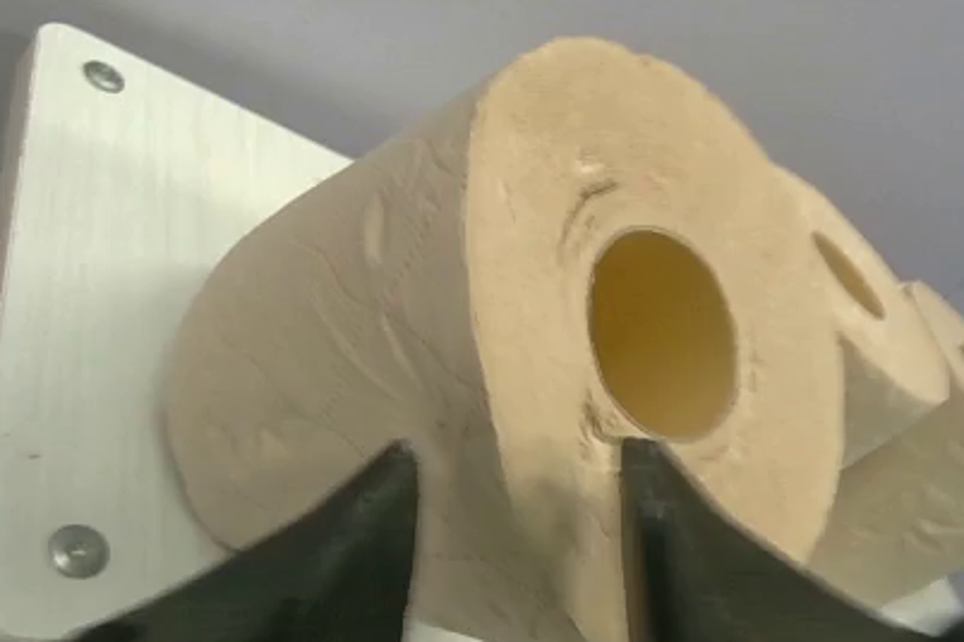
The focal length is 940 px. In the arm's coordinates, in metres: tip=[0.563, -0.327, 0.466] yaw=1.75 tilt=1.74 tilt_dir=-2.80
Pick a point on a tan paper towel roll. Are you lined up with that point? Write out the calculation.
Tan paper towel roll: at (564, 269)
Where the gripper would land if lowered vertically: (519, 459)
Error right in the image ≈ -0.012 m (as if seen from straight overhead; perspective puts the point's pixel right of the landing spot)
Error up in the image ≈ 0.016 m
Image right, in the arm's axes = (cos(yaw), sin(yaw)) = (cos(1.75), sin(1.75)) = (-0.178, 0.984)
Image up, in the arm's axes = (-sin(yaw), cos(yaw)) = (-0.984, -0.178)
Move = error right * image right + error up * image up = -0.012 * (-0.178, 0.984) + 0.016 * (-0.984, -0.178) = (-0.014, -0.015) m
Target = tip + move = (0.563, -0.327) + (-0.014, -0.015) = (0.549, -0.342) m
Length of the move = sqrt((-0.014)^2 + (-0.015)^2) = 0.021 m
Lined up (within 0.02 m)? 0.021 >= 0.02, so no
